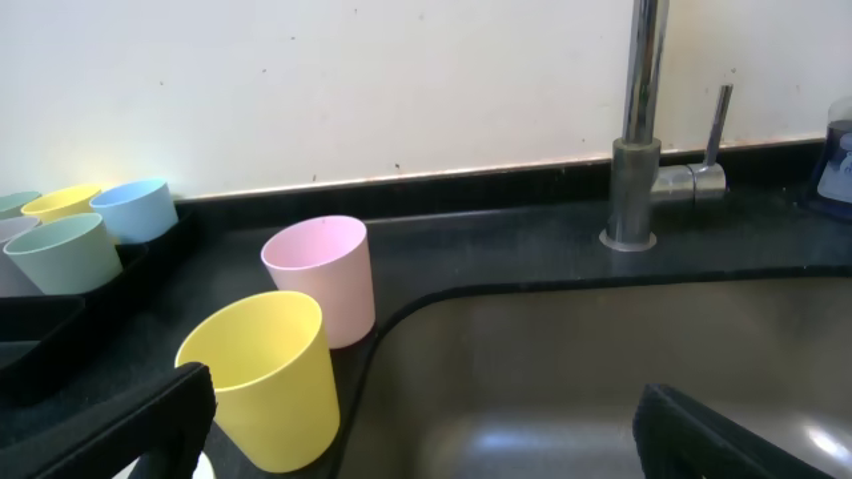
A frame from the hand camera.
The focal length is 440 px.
Operator: Is the black tray at <69, 330> positioned on the right or on the left of the pink cup at <309, 253>, as seen in the image?
Robot: left
Operator: Is the gripper situated to the left of the yellow cup at <258, 343>? Answer yes or no.
Robot: no
Operator: Is the faucet outside the sphere of radius 0.6 m centered on the gripper fingertips? Answer yes or no.
Robot: no
